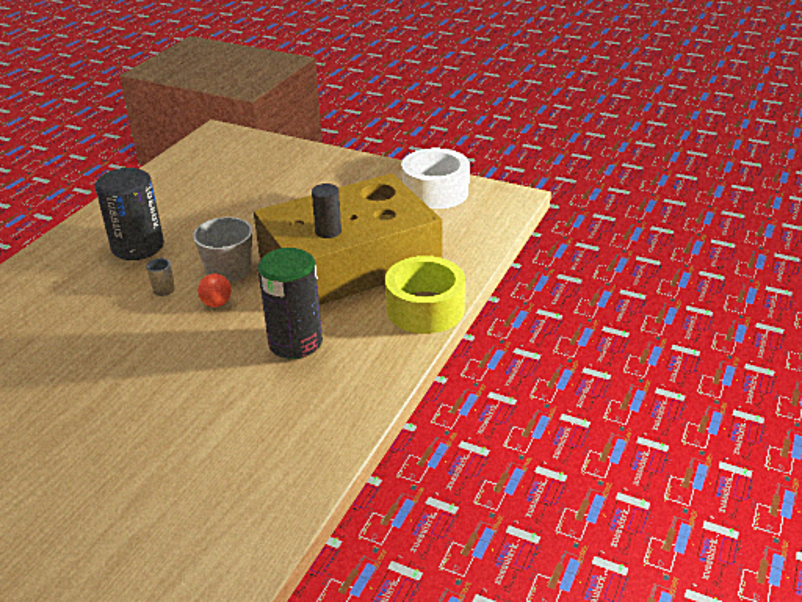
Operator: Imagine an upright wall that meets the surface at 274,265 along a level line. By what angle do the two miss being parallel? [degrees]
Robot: 89 deg
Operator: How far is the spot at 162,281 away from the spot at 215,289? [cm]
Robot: 8.4 centimetres
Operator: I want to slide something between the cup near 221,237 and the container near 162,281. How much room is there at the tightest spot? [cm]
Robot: 3.9 centimetres
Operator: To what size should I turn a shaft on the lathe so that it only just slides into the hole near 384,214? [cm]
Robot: 2.9 centimetres
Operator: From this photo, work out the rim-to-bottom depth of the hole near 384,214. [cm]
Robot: 0.9 centimetres
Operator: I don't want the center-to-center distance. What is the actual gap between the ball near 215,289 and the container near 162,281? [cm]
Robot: 4.6 centimetres
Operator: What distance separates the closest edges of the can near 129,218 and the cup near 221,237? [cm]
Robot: 7.3 centimetres
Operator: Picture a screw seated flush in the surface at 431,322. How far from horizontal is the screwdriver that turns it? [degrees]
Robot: 0 deg
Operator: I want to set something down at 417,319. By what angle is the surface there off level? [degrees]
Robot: 90 deg
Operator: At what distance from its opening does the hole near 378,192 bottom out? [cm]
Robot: 2.3 centimetres
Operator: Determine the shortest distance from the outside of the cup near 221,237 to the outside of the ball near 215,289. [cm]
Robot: 2.4 centimetres
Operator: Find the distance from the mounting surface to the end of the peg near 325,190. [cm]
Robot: 6.1 centimetres
